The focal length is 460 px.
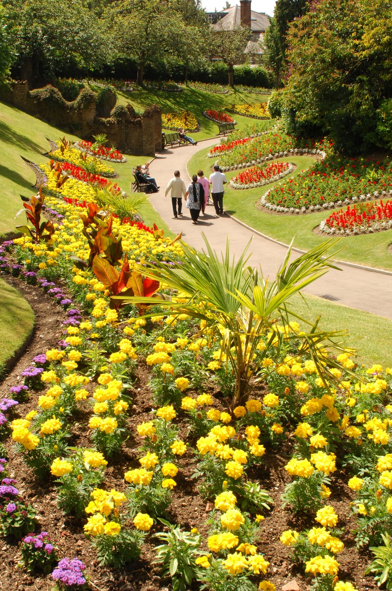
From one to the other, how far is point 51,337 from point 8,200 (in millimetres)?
6113

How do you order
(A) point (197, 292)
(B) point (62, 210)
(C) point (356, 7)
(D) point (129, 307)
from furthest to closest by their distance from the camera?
(C) point (356, 7) > (B) point (62, 210) > (D) point (129, 307) > (A) point (197, 292)

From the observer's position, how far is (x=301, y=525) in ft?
9.70

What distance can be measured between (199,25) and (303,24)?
37240mm

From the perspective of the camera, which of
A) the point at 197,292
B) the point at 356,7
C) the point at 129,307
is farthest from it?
the point at 356,7

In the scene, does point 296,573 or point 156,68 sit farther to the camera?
point 156,68

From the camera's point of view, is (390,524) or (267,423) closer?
(390,524)

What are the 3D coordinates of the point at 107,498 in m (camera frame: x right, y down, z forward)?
(-0.51, 1.18, 2.65)

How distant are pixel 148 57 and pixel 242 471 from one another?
3917cm

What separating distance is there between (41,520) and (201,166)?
2061 cm

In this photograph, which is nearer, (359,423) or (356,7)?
(359,423)

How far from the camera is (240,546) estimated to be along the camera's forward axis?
239 cm

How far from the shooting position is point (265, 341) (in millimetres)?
4444

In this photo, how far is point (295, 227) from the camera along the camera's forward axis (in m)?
13.4

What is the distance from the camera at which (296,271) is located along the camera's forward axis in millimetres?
3426

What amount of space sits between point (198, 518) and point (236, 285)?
68.5 inches

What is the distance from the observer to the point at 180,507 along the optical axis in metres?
3.08

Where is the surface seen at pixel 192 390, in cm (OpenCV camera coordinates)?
(-4, 87, 422)

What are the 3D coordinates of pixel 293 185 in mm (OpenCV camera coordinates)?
(3377, -3779, 15794)

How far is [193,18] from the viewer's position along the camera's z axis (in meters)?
52.5

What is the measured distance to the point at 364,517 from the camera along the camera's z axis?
2.89 m

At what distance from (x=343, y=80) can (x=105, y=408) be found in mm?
16731

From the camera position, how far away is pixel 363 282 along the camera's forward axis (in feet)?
29.8
